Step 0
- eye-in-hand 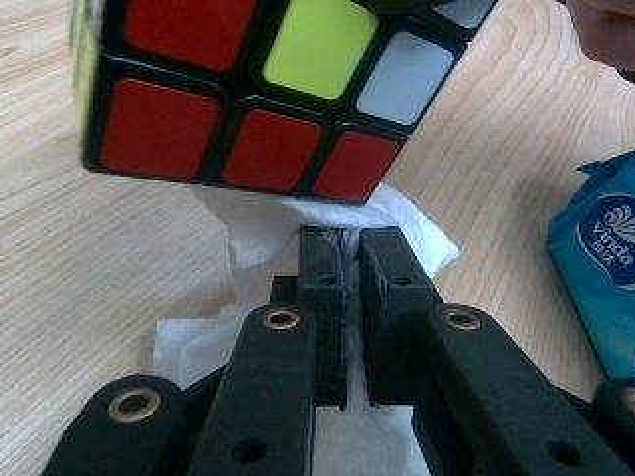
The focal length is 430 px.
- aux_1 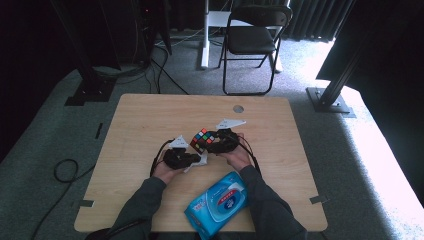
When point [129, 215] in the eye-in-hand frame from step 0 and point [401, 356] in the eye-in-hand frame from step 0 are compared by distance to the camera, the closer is point [401, 356] in the eye-in-hand frame from step 0.
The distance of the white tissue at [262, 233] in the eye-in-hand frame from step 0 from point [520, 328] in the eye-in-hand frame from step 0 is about 11.6 centimeters.
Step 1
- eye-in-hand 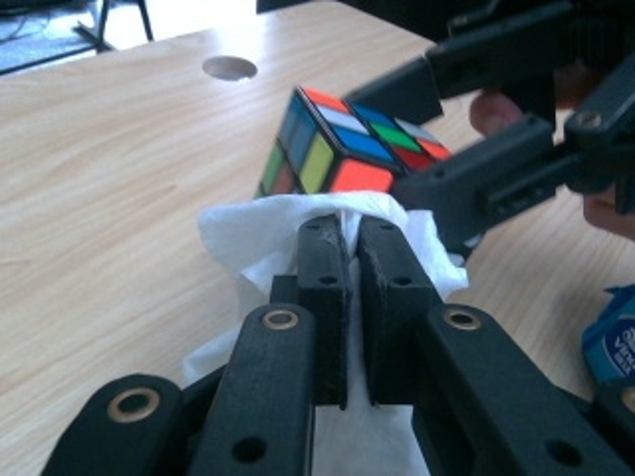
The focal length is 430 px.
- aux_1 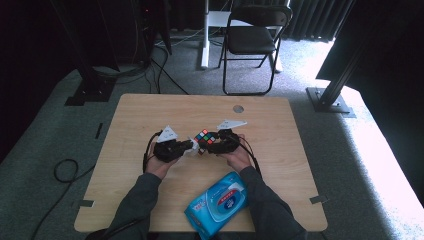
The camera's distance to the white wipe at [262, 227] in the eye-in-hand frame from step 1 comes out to 10.4 centimeters.
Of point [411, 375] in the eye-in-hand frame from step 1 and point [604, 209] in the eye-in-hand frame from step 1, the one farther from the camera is point [604, 209] in the eye-in-hand frame from step 1.
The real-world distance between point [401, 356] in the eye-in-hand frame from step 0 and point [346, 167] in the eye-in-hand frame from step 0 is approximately 3.6 centimeters.
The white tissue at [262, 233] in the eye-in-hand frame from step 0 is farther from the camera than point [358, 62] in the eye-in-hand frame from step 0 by 3.7 centimeters.
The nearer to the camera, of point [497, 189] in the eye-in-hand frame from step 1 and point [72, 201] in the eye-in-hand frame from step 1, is point [497, 189] in the eye-in-hand frame from step 1.
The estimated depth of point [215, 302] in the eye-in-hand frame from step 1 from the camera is 21.7 centimeters.
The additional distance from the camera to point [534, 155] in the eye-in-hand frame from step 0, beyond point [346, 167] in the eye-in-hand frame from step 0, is 15.5 centimeters.
